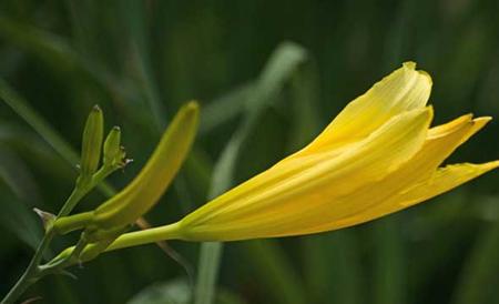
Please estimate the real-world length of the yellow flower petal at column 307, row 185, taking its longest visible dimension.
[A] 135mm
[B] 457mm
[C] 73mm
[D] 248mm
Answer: [C]
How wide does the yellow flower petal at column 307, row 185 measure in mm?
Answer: 17mm.
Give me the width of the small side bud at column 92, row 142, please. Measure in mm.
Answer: 5mm.
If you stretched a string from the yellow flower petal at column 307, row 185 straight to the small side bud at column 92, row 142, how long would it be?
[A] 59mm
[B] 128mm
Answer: [A]
